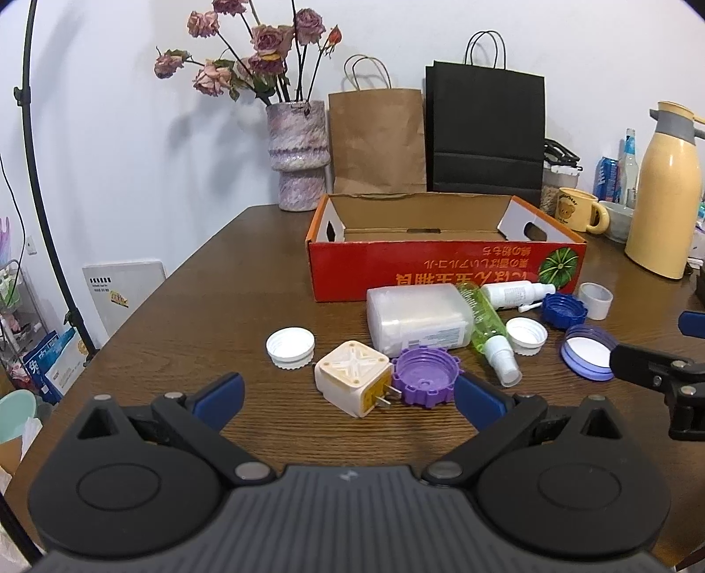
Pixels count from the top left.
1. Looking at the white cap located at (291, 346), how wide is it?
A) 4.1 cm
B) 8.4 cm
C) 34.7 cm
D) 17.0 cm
A)
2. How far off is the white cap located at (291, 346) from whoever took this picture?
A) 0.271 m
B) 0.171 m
A)
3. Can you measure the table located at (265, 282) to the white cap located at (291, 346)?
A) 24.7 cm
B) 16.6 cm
B)
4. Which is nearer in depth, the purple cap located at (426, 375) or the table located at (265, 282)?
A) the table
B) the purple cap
B)
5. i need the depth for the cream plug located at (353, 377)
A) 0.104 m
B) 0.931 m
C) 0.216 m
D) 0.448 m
C)
